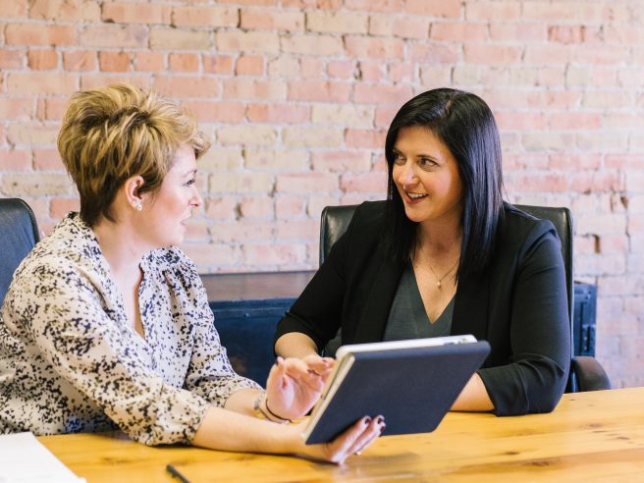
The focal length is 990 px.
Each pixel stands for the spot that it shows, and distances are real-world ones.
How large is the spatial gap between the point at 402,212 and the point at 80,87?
49.0 inches

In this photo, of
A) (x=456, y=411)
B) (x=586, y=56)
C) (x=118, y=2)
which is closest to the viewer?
(x=456, y=411)

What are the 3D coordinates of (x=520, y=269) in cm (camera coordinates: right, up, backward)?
(39, -6, -197)

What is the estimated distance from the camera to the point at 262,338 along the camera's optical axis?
8.89 feet

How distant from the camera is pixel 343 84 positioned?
10.5 feet

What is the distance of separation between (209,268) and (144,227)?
1.45 metres

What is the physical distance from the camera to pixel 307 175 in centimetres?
320

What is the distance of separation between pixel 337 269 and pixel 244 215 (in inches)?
38.8

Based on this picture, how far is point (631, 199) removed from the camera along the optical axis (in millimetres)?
3624

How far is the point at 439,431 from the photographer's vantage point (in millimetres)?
1604

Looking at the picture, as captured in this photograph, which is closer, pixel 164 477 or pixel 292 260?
pixel 164 477

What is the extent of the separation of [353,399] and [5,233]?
3.39 ft

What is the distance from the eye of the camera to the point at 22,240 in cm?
206

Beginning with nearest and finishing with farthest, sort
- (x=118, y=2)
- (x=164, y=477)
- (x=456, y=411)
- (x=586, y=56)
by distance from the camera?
(x=164, y=477), (x=456, y=411), (x=118, y=2), (x=586, y=56)

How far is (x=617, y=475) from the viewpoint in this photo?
1.42m

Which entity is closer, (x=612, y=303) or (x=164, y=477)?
(x=164, y=477)

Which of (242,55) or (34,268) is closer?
(34,268)

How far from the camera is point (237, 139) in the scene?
122 inches

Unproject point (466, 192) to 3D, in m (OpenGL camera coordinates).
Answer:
(0.29, 0.10, -2.01)

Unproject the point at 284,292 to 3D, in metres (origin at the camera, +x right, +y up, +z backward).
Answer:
(-0.11, -0.14, -2.80)

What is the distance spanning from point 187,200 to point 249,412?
14.8 inches

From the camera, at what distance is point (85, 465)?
138 cm

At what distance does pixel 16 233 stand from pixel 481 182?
3.16ft
